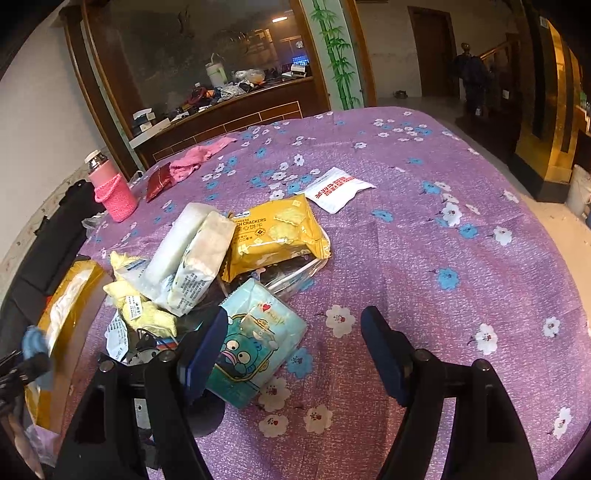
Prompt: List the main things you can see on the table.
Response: There are several packets, including a yellow one, a white one and a teal cartoon one, along with a pink bottle and a pink cloth.

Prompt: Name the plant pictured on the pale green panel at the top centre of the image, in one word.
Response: Bamboo

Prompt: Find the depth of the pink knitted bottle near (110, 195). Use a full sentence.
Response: From where the picture was taken, the pink knitted bottle near (110, 195) is about 14.7 inches away.

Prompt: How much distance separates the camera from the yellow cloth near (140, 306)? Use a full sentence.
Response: The depth of the yellow cloth near (140, 306) is 6.2 inches.

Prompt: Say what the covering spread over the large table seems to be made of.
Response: It seems to be made of woven fabric.

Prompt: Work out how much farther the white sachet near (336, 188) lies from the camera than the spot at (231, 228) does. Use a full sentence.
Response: How much farther the white sachet near (336, 188) is than the spot at (231, 228) from the camera: 4.1 inches.

